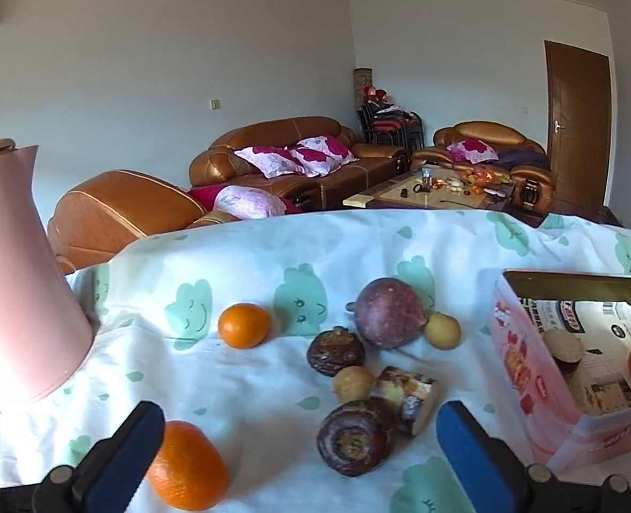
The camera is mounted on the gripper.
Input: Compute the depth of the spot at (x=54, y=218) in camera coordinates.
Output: 1.28 m
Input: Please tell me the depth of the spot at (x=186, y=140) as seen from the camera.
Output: 2.42 m
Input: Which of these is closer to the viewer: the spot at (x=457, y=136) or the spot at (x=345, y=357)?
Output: the spot at (x=345, y=357)
